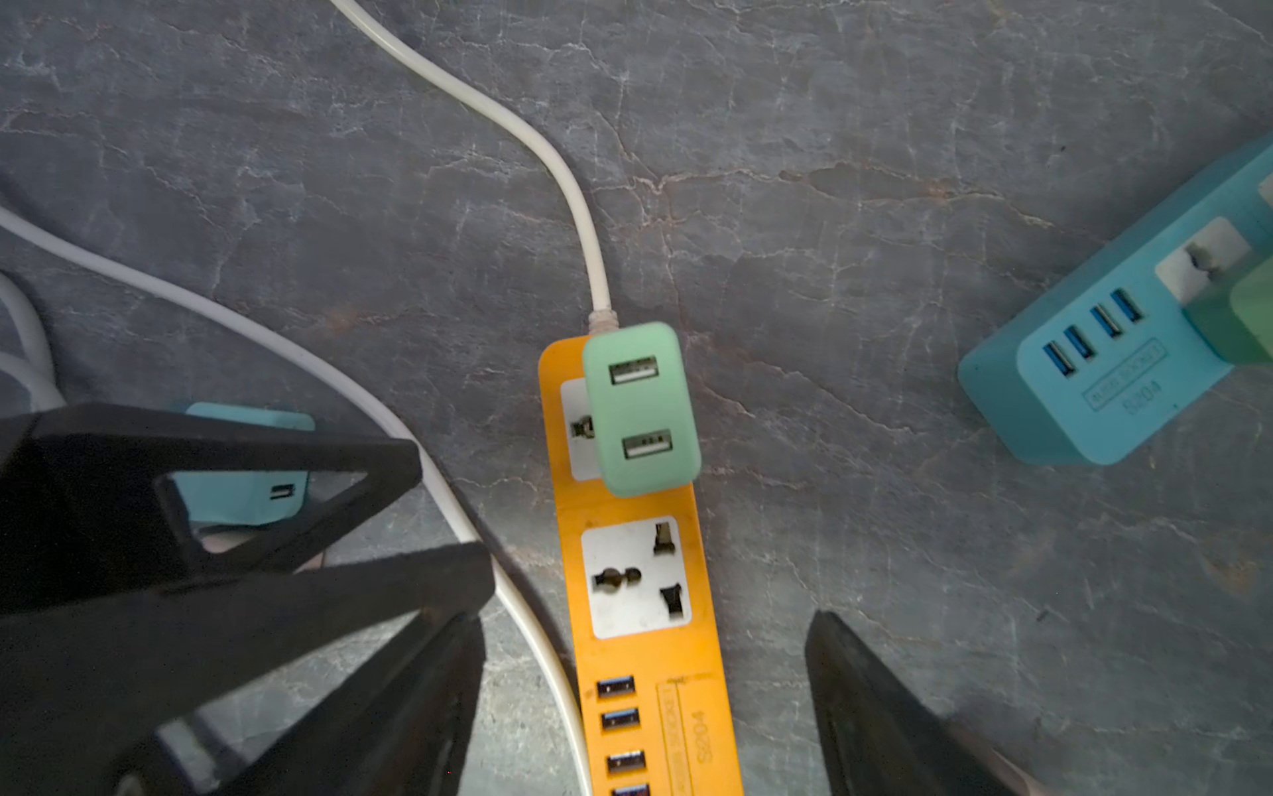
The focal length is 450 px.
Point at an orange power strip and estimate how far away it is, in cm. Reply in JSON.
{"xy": [637, 662], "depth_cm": 15.0}
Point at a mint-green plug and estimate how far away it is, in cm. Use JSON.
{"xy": [640, 410], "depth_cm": 11.4}
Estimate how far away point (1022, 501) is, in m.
0.181
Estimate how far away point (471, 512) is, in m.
0.188
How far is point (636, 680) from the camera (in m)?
0.149
